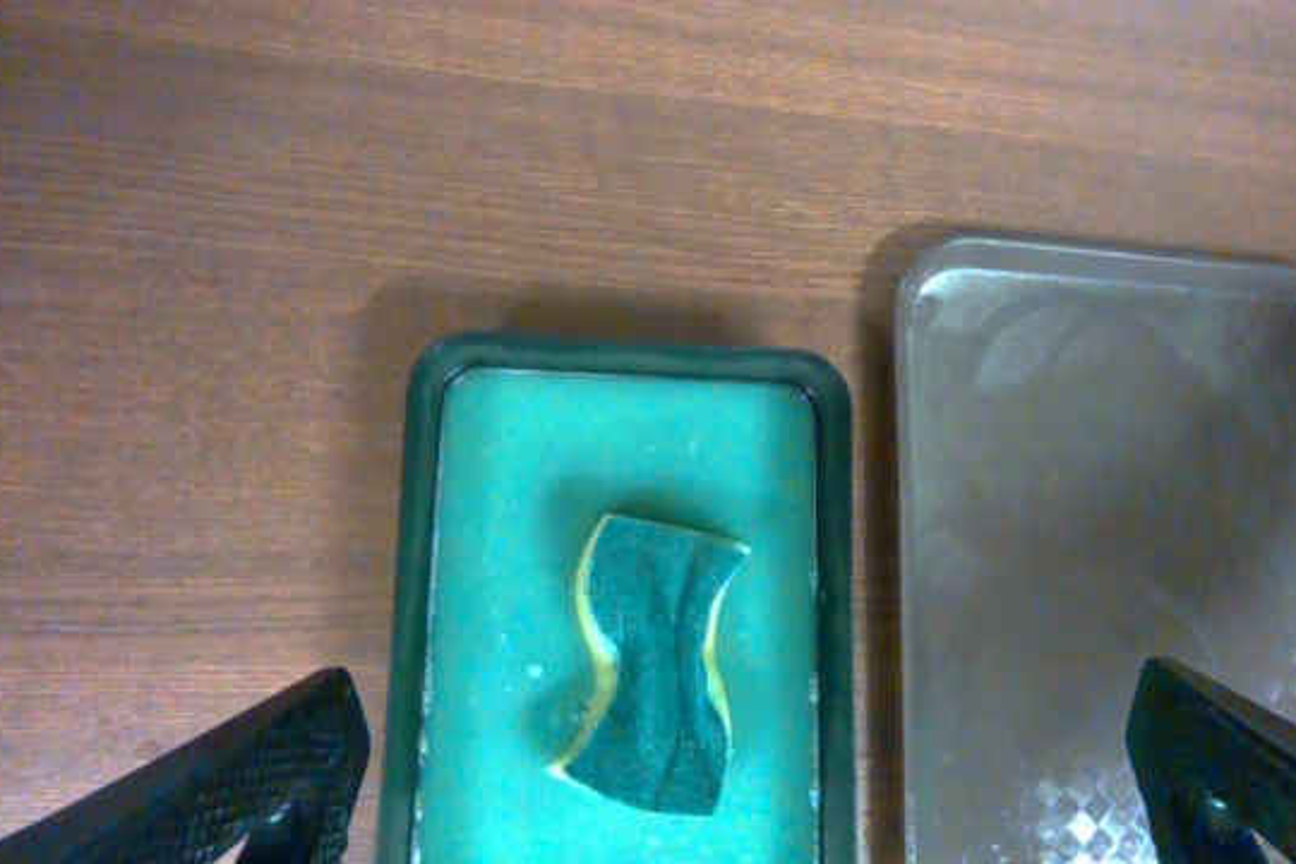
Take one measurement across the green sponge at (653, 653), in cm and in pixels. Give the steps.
Real span ≈ 11.4 cm
Edges: (635, 804), (670, 525)
Span in pixels = sqrt((670 - 635)^2 + (804 - 525)^2) = 281 px
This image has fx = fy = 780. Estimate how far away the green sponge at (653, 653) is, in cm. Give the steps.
Distance = focal length * real span / span in pixels = 780 * 11.4 / 281 = 31.6 cm
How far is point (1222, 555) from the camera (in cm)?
42.2
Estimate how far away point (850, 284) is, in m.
0.410
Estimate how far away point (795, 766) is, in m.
0.353
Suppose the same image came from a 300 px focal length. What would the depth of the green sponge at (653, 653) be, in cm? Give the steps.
Distance = focal length * real span / span in pixels = 300 * 11.4 / 281 = 12.2 cm
